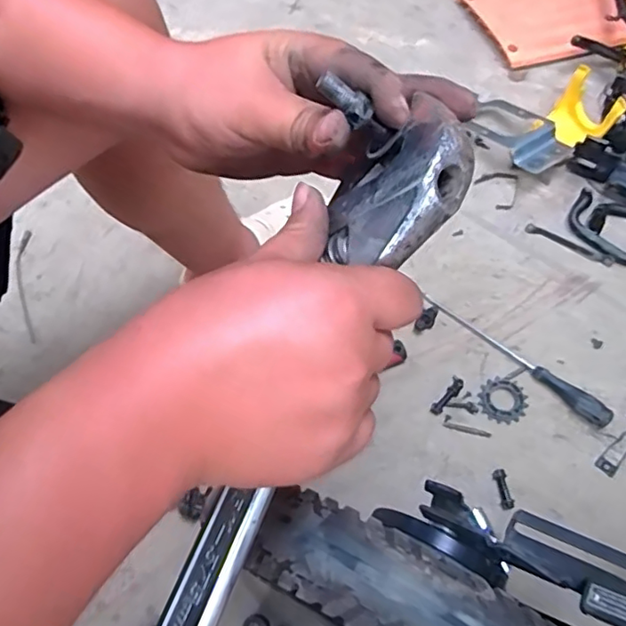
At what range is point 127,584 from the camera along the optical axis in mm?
689

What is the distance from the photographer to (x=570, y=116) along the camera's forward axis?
3.275ft

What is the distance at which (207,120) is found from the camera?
0.287 meters

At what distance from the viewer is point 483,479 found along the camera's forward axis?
73.2 cm

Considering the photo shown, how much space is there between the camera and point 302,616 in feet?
2.146

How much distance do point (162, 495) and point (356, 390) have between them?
78mm

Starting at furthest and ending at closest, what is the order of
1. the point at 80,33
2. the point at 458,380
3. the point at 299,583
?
the point at 458,380 → the point at 299,583 → the point at 80,33

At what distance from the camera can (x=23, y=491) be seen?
0.174m

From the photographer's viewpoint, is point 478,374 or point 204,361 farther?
point 478,374

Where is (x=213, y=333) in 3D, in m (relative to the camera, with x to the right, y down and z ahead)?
(-0.035, 0.008, 0.207)

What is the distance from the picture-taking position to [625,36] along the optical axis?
1075mm

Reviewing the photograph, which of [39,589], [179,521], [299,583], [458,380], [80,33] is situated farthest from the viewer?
[458,380]

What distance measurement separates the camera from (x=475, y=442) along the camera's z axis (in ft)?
2.475

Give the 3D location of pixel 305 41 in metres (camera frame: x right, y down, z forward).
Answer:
(-0.003, -0.131, 0.285)

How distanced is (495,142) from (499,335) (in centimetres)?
35.5

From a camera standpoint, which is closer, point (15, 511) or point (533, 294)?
point (15, 511)

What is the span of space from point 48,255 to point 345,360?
853mm

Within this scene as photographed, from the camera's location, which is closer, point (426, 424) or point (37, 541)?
point (37, 541)

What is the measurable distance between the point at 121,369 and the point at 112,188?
0.414 metres

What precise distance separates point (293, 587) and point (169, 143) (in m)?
0.271

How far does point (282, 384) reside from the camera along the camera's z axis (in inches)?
8.10

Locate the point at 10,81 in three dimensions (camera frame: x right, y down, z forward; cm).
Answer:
(-16.4, -12.5, 32.4)

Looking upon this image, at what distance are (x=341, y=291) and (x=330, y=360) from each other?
1.04 inches
